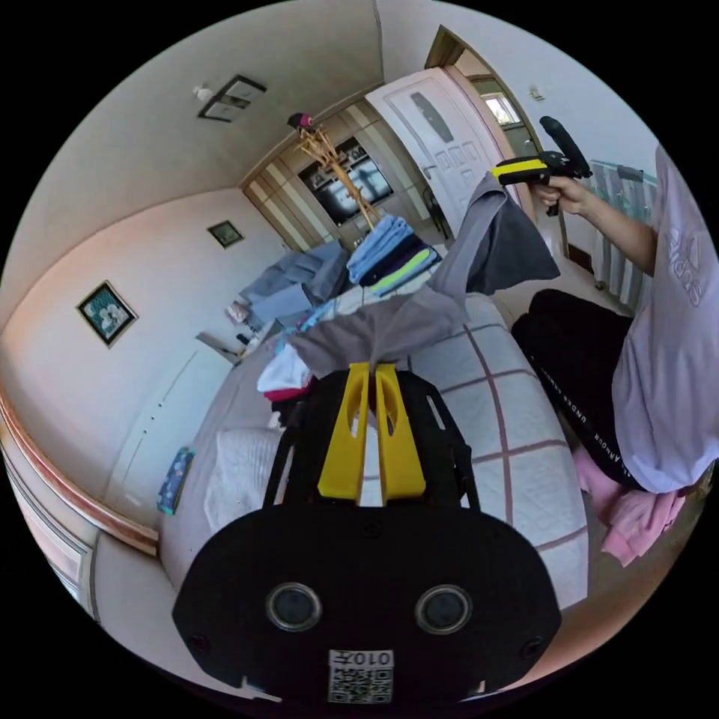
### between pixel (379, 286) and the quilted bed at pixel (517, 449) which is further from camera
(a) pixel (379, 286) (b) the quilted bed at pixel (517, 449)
a

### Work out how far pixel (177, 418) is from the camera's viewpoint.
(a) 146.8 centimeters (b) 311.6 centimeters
a

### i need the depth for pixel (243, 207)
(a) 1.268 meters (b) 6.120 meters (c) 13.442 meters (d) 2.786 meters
d

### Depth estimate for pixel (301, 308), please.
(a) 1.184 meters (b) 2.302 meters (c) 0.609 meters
b

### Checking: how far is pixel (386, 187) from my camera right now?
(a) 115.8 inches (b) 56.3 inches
a

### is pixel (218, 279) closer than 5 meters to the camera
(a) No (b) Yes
b

